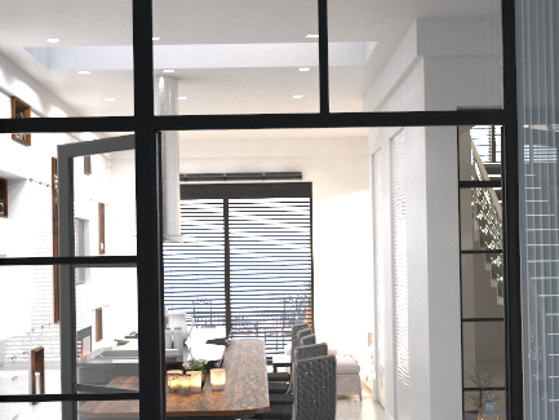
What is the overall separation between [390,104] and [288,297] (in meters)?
12.8

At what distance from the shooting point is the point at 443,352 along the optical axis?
8473mm

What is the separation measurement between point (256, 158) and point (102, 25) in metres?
12.6

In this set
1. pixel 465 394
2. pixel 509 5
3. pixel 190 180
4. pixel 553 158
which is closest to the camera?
pixel 553 158

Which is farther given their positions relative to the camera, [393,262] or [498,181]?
[393,262]

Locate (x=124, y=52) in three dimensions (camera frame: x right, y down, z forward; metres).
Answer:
(-0.58, -0.59, 4.33)

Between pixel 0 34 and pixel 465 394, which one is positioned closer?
pixel 0 34

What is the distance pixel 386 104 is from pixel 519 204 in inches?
25.5

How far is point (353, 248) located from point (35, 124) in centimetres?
1275

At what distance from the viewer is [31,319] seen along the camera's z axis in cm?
428

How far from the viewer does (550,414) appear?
159 inches

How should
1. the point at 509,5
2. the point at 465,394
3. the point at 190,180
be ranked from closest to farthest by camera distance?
the point at 509,5
the point at 465,394
the point at 190,180

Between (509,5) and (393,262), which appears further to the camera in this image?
(393,262)

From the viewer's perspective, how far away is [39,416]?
4.27 meters

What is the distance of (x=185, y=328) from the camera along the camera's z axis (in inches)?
384

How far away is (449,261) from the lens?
8.50m

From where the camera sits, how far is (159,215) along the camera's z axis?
429cm

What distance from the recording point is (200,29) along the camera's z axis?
4.33 meters

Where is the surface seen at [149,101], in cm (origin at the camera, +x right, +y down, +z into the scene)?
(-49, -41, 431)

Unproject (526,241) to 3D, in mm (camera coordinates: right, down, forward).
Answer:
(872, 110, 4054)

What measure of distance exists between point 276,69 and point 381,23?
1.41 feet

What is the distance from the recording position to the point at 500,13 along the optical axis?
436cm

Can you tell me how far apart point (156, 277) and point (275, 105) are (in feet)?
2.58
